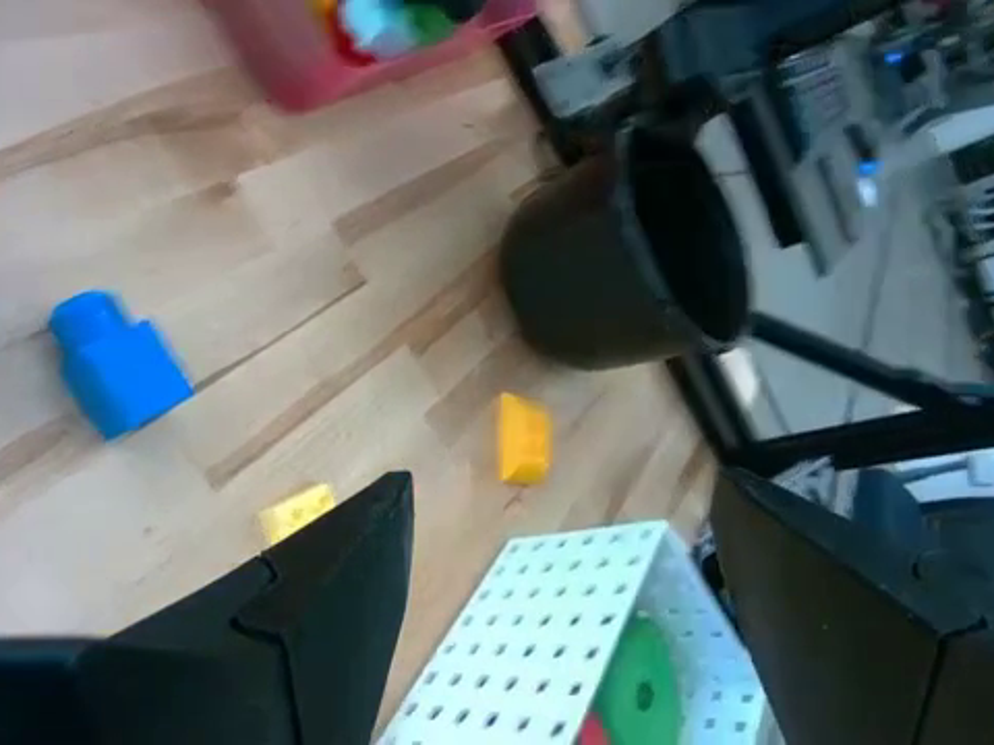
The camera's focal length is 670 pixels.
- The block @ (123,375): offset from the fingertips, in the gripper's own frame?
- Move 0.168 m left, 0.036 m down and 0.158 m forward.
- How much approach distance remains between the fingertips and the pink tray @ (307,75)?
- 0.313 m more.
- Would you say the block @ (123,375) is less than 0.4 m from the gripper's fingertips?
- Yes.
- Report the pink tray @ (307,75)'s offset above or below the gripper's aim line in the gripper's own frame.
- It's 0.088 m up.
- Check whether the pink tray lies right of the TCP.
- No.
